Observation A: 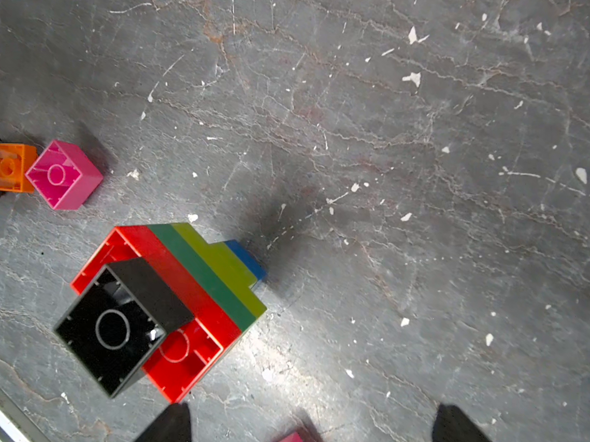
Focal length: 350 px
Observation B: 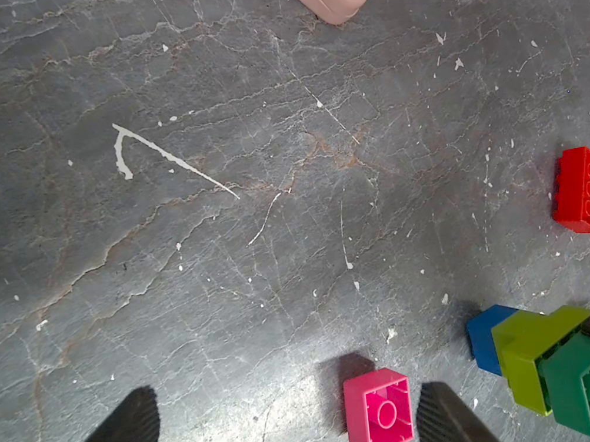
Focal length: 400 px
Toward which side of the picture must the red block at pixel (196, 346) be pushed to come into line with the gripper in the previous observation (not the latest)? right
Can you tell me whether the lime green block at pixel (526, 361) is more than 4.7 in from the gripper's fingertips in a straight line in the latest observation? yes
